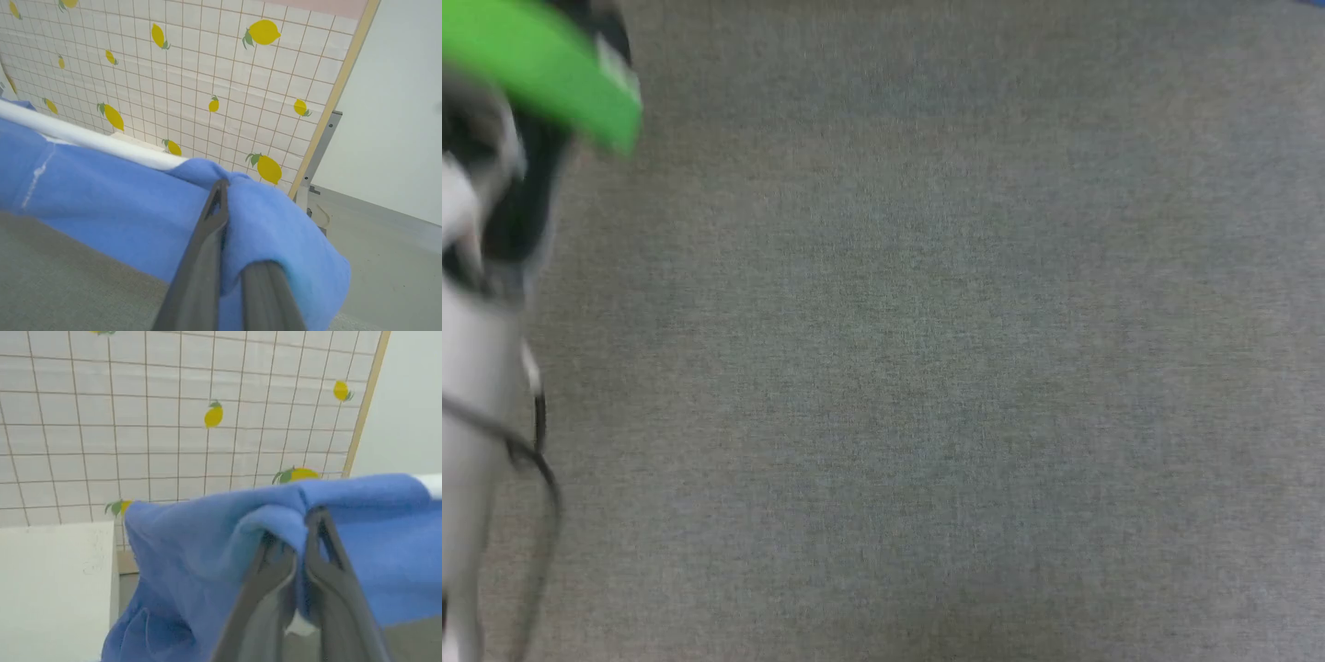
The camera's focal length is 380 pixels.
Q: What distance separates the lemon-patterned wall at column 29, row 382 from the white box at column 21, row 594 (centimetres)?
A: around 30.3 centimetres
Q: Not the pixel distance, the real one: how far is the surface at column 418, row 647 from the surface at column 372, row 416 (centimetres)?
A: around 73.5 centimetres
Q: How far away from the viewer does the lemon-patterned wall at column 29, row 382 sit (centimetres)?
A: around 56.5 centimetres
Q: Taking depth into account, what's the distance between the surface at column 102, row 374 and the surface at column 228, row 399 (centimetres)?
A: around 19.2 centimetres
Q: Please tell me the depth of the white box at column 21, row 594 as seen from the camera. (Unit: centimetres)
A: around 58.6 centimetres
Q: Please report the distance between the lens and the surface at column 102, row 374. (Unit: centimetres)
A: around 57.6 centimetres
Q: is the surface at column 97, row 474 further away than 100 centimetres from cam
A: no
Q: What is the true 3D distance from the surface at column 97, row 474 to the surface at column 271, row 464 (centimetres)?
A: around 30.7 centimetres
